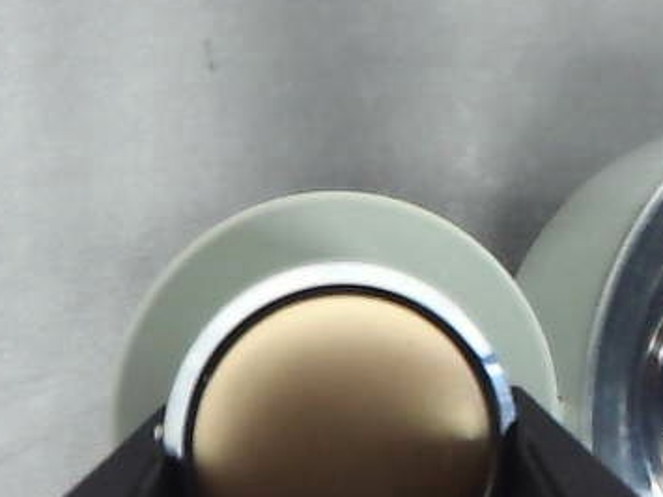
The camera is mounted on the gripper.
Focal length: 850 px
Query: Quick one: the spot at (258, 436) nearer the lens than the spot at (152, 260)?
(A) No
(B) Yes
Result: B
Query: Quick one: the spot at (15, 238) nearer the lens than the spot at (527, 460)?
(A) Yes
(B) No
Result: B
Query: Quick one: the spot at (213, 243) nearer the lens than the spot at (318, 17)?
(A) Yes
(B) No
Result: A
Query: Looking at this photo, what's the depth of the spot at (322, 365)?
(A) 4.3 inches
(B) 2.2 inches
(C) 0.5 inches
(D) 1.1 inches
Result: A
